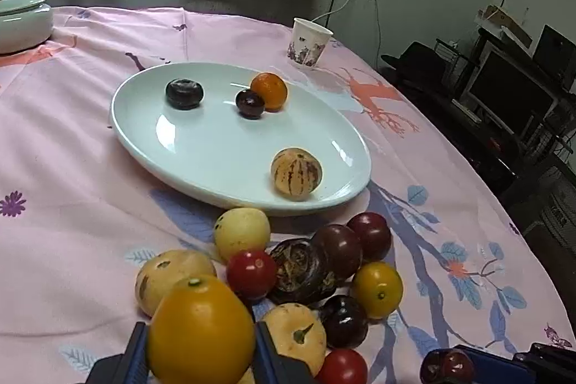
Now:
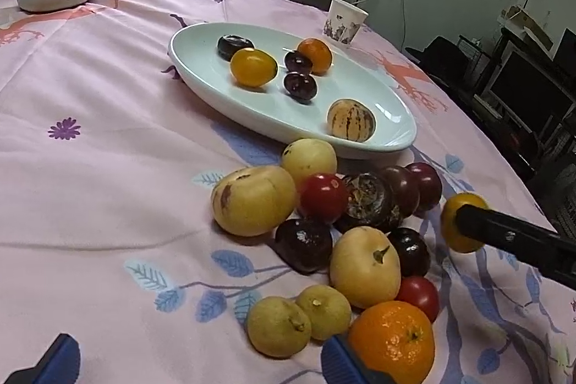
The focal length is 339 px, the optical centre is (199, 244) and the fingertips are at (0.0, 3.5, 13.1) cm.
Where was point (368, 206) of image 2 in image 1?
[298, 277]
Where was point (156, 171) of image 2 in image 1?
[91, 250]
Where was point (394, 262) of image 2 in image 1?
[318, 339]
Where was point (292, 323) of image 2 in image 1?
out of view
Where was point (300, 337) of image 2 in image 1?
out of view
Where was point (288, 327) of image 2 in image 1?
out of view
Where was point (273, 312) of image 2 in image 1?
out of view
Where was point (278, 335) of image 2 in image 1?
out of view
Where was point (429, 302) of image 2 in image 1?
[355, 375]
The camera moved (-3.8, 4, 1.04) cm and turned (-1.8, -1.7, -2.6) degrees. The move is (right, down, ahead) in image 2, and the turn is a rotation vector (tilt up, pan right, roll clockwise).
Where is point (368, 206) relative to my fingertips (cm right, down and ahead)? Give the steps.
Match in image 1: (298, 277)
Lens distortion: too large to triangulate
Depth ~ 18.8 cm
Right of the camera ~ 10.3 cm
Down from the camera ~ -2.3 cm
From the fingertips = (right, down, depth) - fingertips = (10.3, -2.3, 18.8) - (0.0, 3.5, 13.1) = (10.3, -5.8, 5.7) cm
Is that point where the fingertips would close? no
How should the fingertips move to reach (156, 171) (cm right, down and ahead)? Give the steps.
Match in image 1: (91, 250)
Lens distortion: small
With the camera's turn undone = (91, 250) rotated by (1.8, 1.7, 2.6) degrees = (102, 235)
Shift in y = 235 - 171 = 64 px
Pixels from centre = 235 - 244 = -9 px
Depth = (focal length * move down - pixels from centre * move ahead) / shift = (339 * 4 - (-9) * 1.04) / 64 = (1356 - (-9.36)) / 64 = 1365.36 / 64 = 21.3 cm
Right of the camera = (x - centre x) * depth / focal length = (156 - 199) * 21.3 / 339 = -2.7 cm
Down from the camera = (y - centre y) * depth / focal length = (171 - 244) * 21.3 / 339 = -4.6 cm
From the fingertips = (right, down, depth) - fingertips = (-2.7, -4.6, 21.3) - (0.0, 3.5, 13.1) = (-2.7, -8.1, 8.2) cm
Is that point where the fingertips would close? no
